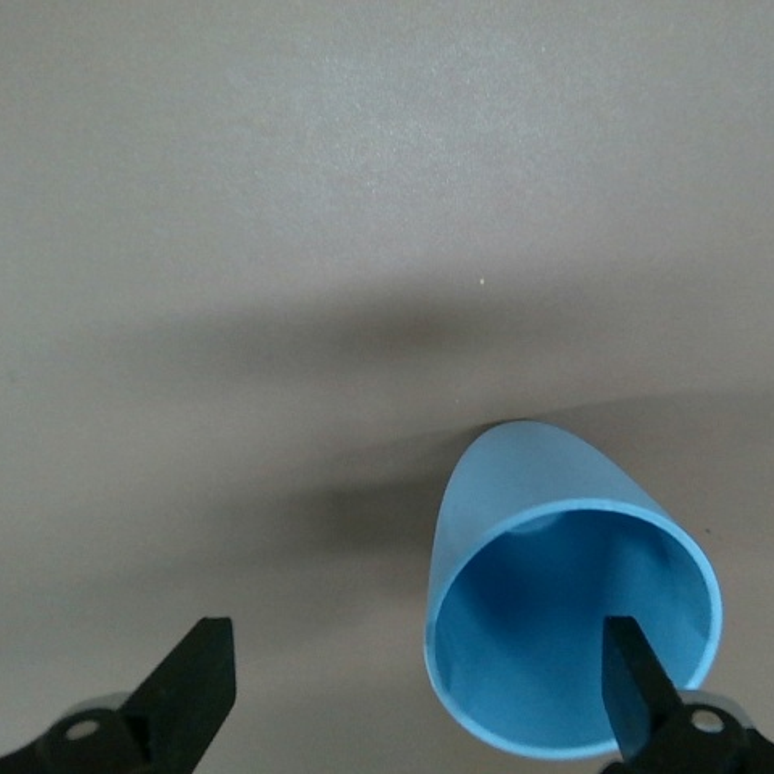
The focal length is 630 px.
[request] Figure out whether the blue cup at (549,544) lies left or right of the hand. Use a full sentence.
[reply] Measured against the claw, the blue cup at (549,544) lies right.
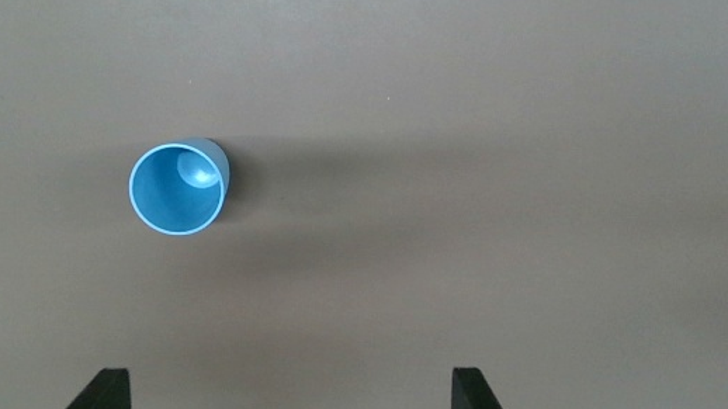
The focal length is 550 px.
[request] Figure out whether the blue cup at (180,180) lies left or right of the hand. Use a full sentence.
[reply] Measured against the claw, the blue cup at (180,180) lies left.
